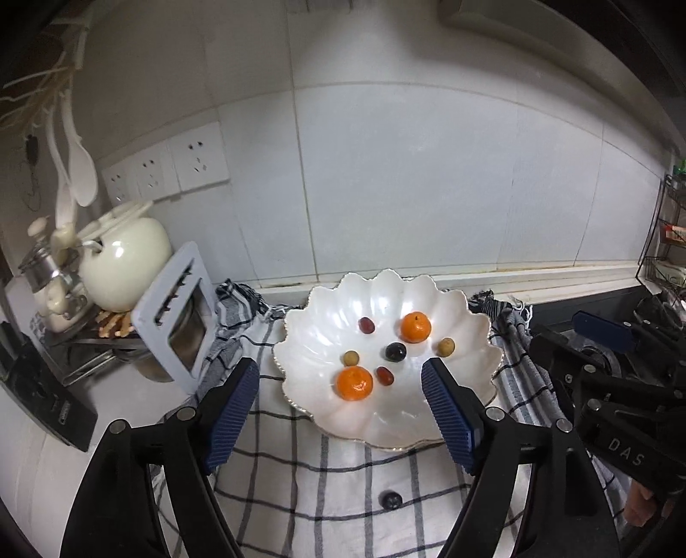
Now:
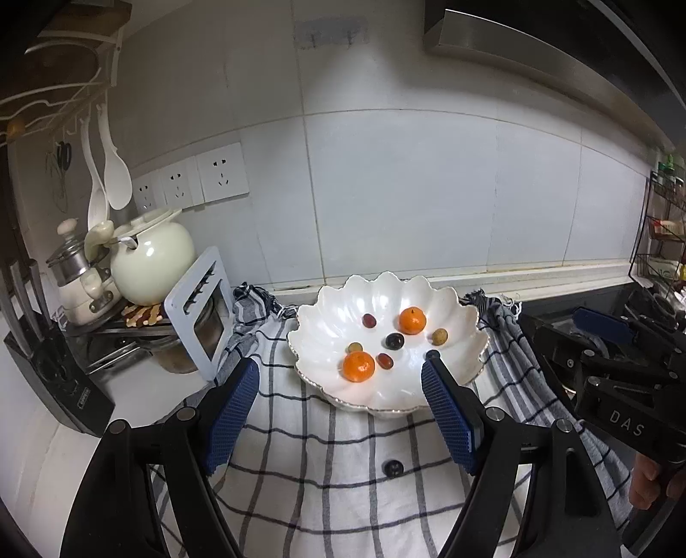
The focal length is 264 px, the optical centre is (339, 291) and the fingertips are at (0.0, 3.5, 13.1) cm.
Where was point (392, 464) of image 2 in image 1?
[391, 497]
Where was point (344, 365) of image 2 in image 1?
[338, 382]
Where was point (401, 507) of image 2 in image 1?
[398, 541]
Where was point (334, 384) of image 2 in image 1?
[326, 404]
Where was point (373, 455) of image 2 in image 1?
[370, 485]
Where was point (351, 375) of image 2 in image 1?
[346, 395]
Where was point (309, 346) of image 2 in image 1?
[298, 357]
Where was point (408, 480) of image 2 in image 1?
[407, 512]
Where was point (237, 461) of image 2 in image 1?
[223, 486]
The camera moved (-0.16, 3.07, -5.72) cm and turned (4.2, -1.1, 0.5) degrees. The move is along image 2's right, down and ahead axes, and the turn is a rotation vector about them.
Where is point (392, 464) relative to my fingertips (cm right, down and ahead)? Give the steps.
Match in image 1: (391, 497)
Lens distortion: too large to triangulate
Estimated depth ≈ 24.6 cm
Right of the camera ≈ 6.0 cm
Down from the camera ≈ 19.5 cm
From the fingertips = (right, down, depth) − fingertips = (6.0, 19.5, 24.6) − (0.0, 3.5, 13.1) = (6.0, 16.0, 11.5) cm
Between the fingers? no
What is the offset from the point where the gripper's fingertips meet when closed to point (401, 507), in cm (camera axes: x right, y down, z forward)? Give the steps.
Match in image 1: (398, 541)
Lens distortion: too large to triangulate
Estimated depth ≈ 20.7 cm
Right of the camera ≈ 6.6 cm
Down from the camera ≈ 23.2 cm
From the fingertips = (right, down, depth) − fingertips = (6.6, 23.2, 20.7) − (0.0, 3.5, 13.1) = (6.6, 19.7, 7.6) cm
Between the fingers? no
